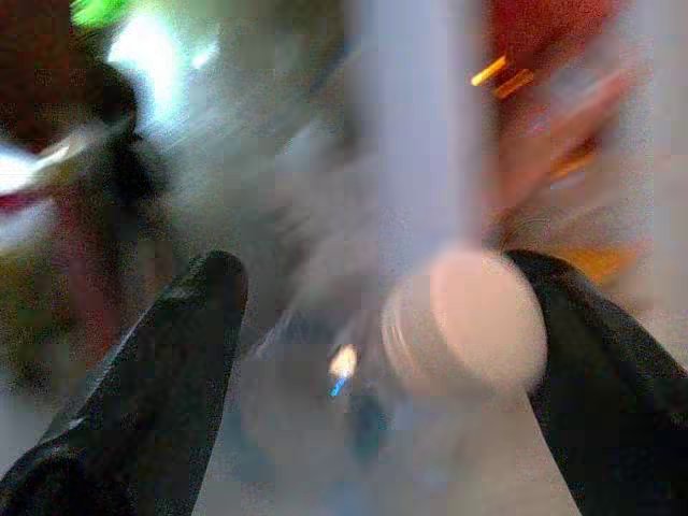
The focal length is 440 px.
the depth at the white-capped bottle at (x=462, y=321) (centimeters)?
7.3cm
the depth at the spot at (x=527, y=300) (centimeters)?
8.1cm
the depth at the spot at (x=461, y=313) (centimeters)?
7.3cm
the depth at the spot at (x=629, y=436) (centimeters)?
6.5cm
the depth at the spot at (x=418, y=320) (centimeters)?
7.4cm
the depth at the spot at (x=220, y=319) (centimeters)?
8.4cm
